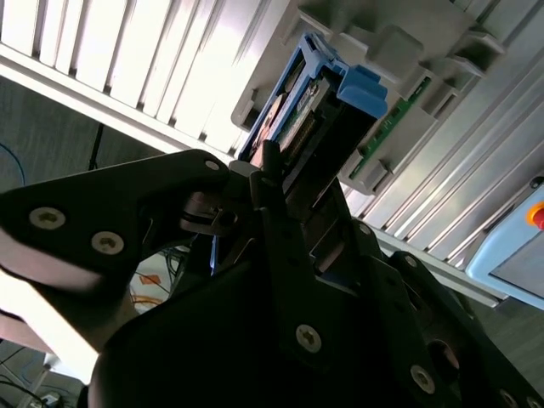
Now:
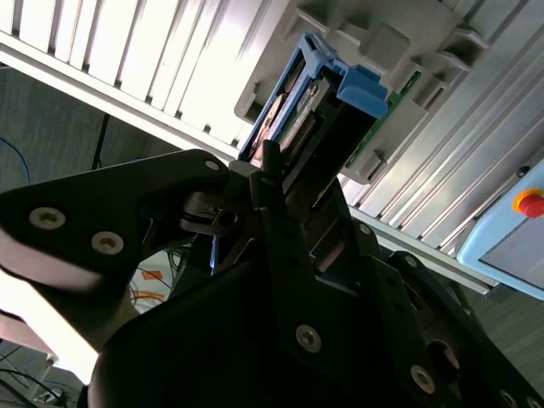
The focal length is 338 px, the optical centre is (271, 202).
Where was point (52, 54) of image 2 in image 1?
[36, 58]
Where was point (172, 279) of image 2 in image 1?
[170, 283]
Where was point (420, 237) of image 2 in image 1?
[426, 249]
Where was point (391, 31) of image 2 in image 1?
[403, 35]
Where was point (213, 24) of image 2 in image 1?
[208, 25]
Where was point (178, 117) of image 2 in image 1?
[172, 125]
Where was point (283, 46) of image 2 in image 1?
[283, 50]
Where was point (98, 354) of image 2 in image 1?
on the gripper
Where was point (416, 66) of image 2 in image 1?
[425, 72]
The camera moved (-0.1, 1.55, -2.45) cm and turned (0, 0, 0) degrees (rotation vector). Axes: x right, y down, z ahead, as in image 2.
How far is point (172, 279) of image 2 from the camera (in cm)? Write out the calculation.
Same point in image 1: (170, 283)
Lens distortion: small
Corrected for the turn = (170, 283) rotated by (0, 0, 0) degrees = (170, 283)
Disparity in y = 283 - 279 = 4 px, too small to triangulate
Estimated depth ~ 150.7 cm
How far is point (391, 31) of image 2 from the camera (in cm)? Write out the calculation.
Same point in image 1: (403, 35)
Lens distortion: small
Corrected for the turn = (403, 35) rotated by (0, 0, 0) degrees = (403, 35)
Disparity in x = 403 - 391 = 12 px
Pixels from centre = 403 - 271 = 132 px
Depth = (focal length * move right - pixels from centre * move ahead) / disparity = (338 * (-0.1) - 132 * (-2.45)) / 12 = (-33.8 - (-323.4)) / 12 = 289.6 / 12 = 24.1 cm
